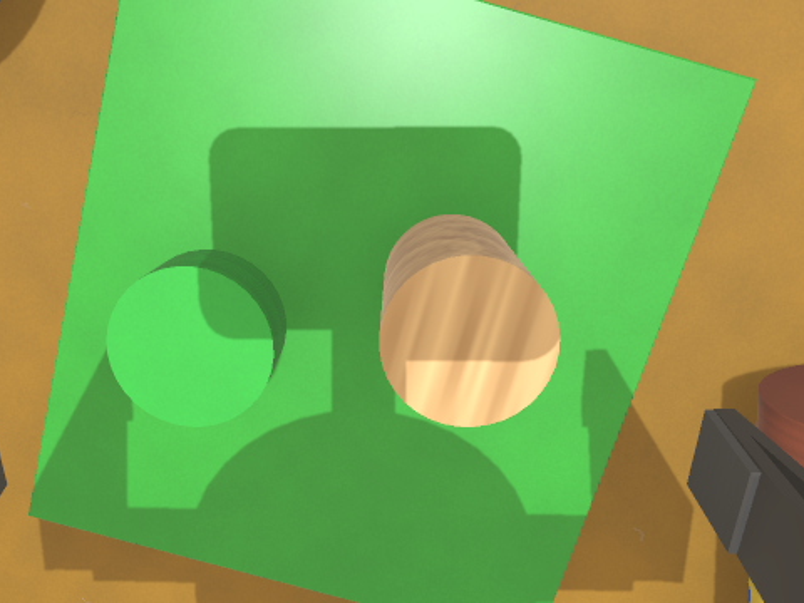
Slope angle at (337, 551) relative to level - 0 deg
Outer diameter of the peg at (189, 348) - 4 cm
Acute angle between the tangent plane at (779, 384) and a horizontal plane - 90 deg
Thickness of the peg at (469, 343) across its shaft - 3 cm
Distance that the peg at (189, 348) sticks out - 2 cm
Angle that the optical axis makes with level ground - 76 deg
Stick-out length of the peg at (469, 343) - 5 cm
